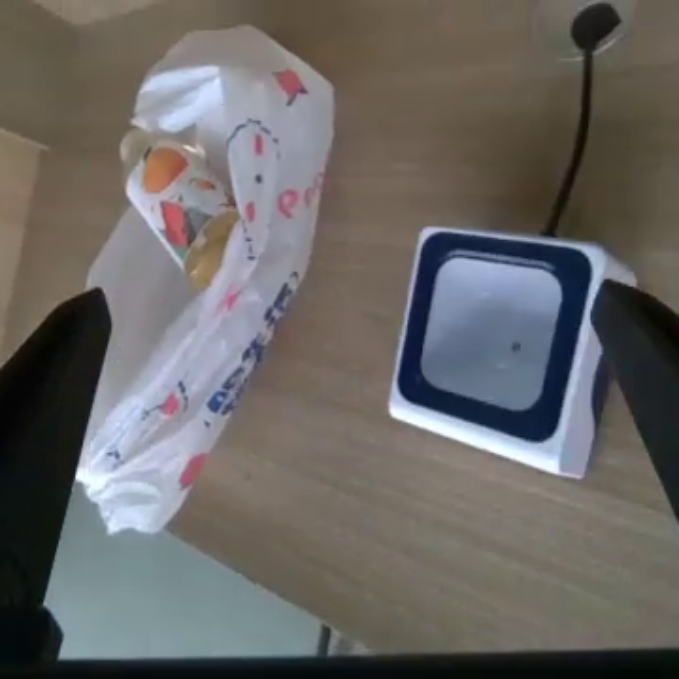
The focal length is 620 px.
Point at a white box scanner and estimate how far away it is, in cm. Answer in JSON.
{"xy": [500, 370], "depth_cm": 27.8}
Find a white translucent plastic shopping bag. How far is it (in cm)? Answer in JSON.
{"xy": [232, 93], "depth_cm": 34.6}
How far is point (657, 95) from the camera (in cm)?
31.2
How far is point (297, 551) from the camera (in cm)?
39.6
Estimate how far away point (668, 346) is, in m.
0.10
